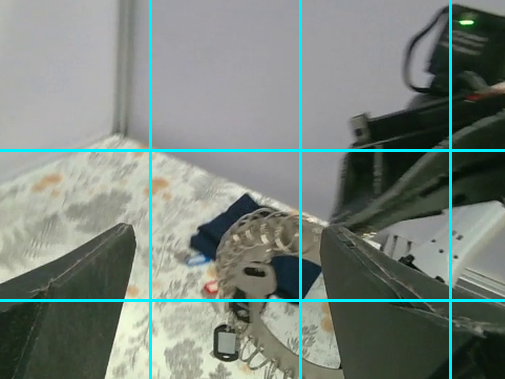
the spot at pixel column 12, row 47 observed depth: 28.4 in.
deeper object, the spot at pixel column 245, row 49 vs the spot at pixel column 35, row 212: The spot at pixel column 245, row 49.
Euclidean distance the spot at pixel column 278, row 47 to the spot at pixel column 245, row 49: 3.0 in.
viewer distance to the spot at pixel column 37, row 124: 33.1 in.
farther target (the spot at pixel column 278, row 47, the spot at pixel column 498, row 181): The spot at pixel column 278, row 47.
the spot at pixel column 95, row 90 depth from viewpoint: 38.0 in.
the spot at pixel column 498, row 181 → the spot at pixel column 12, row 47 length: 31.5 in.
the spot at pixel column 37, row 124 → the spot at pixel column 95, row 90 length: 6.9 in.
